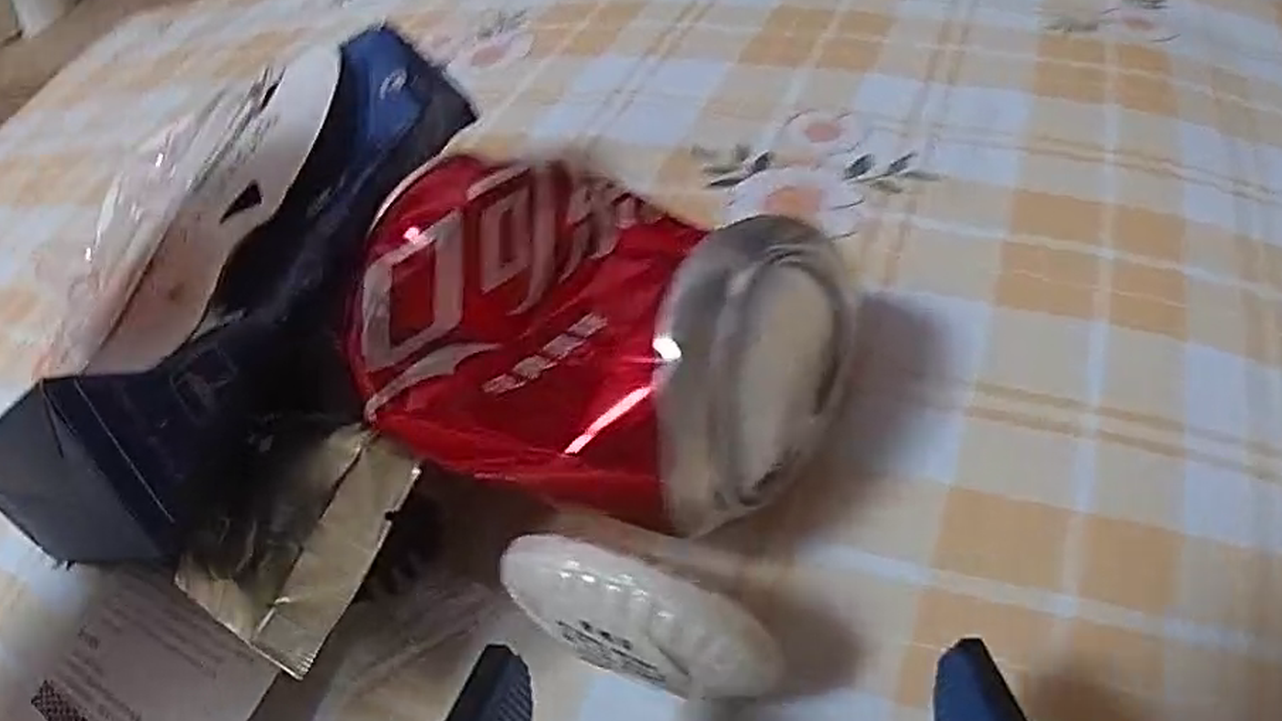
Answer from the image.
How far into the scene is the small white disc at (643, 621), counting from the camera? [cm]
Around 13.5cm.
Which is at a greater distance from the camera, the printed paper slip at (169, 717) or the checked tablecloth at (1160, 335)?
The checked tablecloth.
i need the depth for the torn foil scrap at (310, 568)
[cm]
Around 15.2cm.
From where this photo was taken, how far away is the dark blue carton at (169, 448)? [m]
Around 0.140m.
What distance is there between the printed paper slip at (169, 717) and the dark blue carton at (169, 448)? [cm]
Around 5.8cm.
